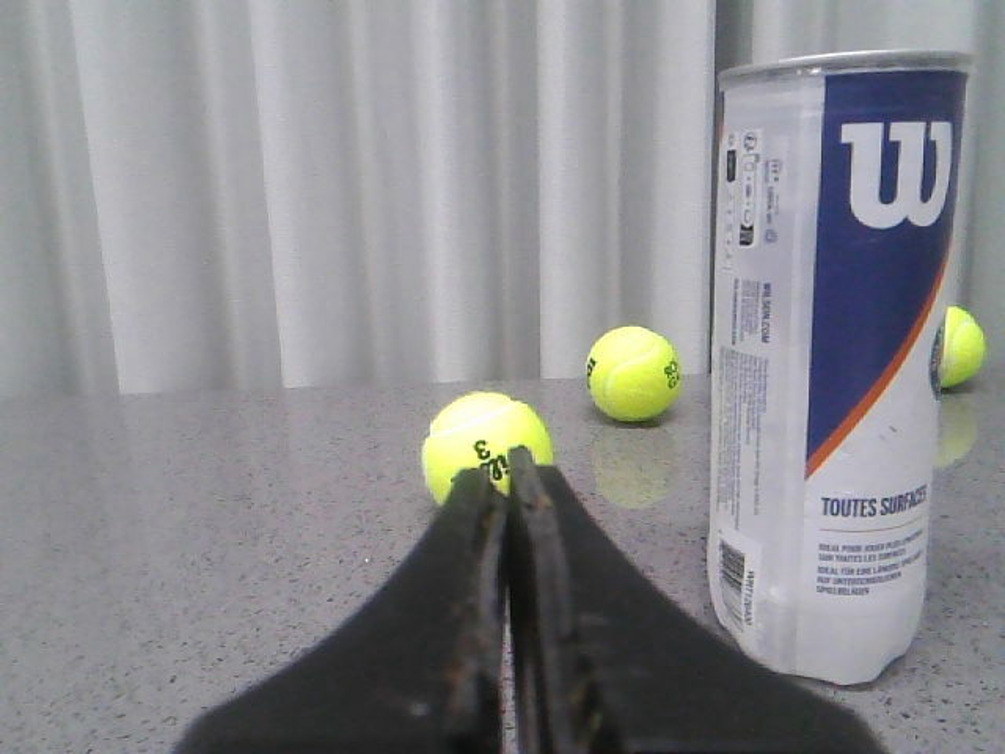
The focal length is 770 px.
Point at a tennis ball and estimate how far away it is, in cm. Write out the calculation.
Location: (473, 435)
Endpoints: (422, 453), (548, 434)
Size in the image = sqrt((548 - 422)**2 + (453 - 434)**2) = 127 px
True size ~ 6.5 cm
Distance from the camera = focal length * true size / size in the image = 770 * 6.5 / 127 = 39.4 cm
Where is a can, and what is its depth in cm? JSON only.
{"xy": [836, 184], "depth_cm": 22.8}
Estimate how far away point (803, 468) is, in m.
0.251
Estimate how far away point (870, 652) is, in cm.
26.5
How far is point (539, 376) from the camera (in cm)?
69.3
